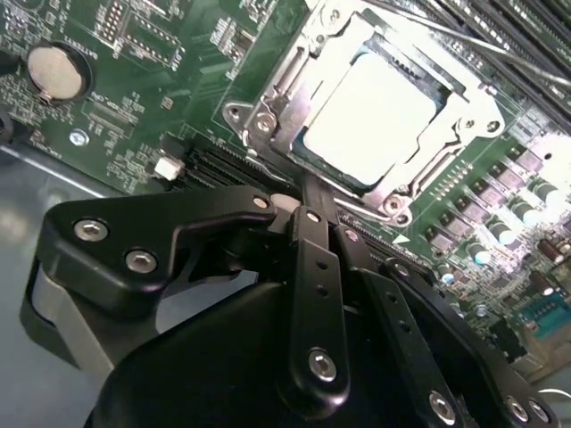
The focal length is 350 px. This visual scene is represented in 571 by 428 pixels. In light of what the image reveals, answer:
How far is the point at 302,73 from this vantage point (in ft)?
0.444

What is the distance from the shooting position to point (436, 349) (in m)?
0.098

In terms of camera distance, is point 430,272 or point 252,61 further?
point 430,272

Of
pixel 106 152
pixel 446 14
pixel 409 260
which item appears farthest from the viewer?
pixel 409 260

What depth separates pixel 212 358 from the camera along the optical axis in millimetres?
63

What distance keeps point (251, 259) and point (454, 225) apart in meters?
0.110

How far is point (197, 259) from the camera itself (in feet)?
0.323

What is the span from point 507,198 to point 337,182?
8.3 cm

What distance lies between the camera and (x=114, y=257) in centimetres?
6.9

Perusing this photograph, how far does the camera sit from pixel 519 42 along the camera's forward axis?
0.433ft

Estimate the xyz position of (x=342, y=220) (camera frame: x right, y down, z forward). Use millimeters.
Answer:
(29, 4, 175)

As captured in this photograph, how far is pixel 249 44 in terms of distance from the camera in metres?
0.136

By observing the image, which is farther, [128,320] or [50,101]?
[50,101]

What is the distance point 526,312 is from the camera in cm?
20.6

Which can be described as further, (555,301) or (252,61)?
(555,301)

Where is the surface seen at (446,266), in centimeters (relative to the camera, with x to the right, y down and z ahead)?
(8.8, 2.9, 19.0)

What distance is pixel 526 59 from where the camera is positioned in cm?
13.5

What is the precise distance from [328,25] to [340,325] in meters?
0.106

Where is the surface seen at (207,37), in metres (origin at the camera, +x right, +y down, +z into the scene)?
(-0.029, -0.067, 0.135)

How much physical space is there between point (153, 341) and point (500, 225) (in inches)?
6.81

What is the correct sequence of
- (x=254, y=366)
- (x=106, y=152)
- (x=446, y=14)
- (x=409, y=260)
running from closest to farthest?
(x=254, y=366), (x=446, y=14), (x=106, y=152), (x=409, y=260)

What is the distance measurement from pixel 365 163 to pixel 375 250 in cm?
5.2
